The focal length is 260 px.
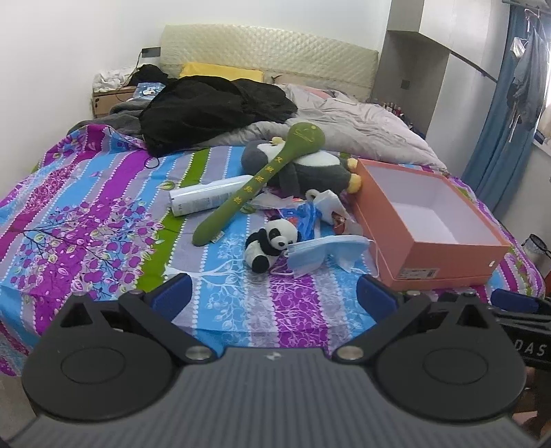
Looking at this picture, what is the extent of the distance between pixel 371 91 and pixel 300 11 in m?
0.961

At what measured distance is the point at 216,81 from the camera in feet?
2.676

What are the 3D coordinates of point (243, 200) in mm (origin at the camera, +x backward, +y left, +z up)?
(-540, 65, 35)

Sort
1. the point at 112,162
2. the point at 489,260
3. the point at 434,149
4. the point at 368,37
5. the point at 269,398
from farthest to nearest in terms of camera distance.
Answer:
the point at 434,149 > the point at 368,37 > the point at 112,162 > the point at 489,260 > the point at 269,398

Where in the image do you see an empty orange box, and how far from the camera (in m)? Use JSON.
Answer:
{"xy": [444, 257], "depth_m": 0.393}

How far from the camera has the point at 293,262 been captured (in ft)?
1.434

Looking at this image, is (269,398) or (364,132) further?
(364,132)

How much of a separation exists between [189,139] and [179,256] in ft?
1.520

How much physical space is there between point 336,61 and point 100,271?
2.193m

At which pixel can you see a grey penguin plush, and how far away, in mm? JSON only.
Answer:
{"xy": [310, 169], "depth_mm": 619}

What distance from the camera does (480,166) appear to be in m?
1.971

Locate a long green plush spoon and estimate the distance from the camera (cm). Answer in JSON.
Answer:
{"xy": [262, 181], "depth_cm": 56.9}

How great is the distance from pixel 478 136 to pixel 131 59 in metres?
3.332

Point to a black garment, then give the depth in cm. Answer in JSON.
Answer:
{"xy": [214, 107], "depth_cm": 74.9}

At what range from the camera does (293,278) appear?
441mm

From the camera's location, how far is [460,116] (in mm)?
1773

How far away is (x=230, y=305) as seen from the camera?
37.6 cm

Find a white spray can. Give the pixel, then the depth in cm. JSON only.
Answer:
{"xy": [210, 195], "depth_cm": 55.6}

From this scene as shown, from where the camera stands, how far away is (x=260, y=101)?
90.5 cm

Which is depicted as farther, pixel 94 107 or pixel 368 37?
pixel 368 37

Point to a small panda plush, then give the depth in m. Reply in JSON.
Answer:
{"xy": [270, 243], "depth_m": 0.426}

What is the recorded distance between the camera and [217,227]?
49.9 centimetres

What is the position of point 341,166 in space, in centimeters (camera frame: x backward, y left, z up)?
(-62.5, -16.6, 12.6)
